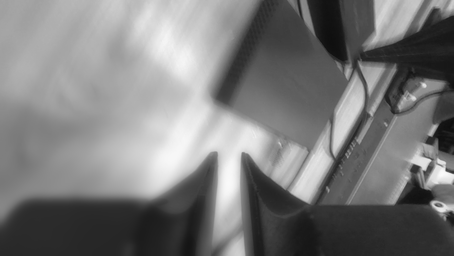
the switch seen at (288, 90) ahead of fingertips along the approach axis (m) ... 0.088
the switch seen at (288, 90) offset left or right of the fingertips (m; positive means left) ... -0.055
